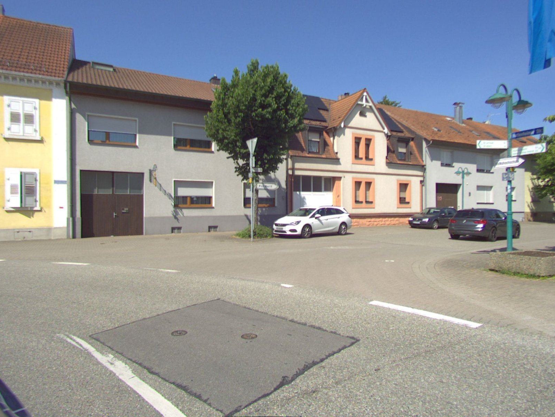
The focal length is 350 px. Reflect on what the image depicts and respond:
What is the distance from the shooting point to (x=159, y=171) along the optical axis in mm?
17796

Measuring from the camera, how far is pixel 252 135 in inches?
635

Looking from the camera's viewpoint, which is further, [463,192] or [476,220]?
[463,192]

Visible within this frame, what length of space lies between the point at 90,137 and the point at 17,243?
583cm

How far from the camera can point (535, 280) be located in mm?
6527

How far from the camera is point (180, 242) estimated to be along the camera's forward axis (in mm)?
14236

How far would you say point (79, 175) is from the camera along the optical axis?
1644 centimetres

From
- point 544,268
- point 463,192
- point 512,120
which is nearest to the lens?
point 544,268

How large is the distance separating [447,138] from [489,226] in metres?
15.9

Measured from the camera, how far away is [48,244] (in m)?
13.6

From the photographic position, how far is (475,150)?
102ft

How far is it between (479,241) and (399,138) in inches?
526

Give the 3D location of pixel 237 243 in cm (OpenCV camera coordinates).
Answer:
(-161, 135, 1374)

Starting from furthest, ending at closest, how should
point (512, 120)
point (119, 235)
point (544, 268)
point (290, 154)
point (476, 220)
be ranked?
point (290, 154) → point (119, 235) → point (476, 220) → point (512, 120) → point (544, 268)

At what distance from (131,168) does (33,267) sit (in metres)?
9.33

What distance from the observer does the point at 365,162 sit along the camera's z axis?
2474cm

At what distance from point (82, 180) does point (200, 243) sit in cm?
741

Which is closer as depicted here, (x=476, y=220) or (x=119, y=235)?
(x=476, y=220)

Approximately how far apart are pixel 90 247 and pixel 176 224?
5.79m

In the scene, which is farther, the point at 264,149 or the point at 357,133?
the point at 357,133

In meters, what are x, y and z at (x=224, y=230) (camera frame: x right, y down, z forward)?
(-3.03, 1.21, 19.52)

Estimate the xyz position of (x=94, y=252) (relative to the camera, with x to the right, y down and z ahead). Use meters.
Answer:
(-6.05, 1.43, 11.27)

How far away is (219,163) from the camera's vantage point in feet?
63.9
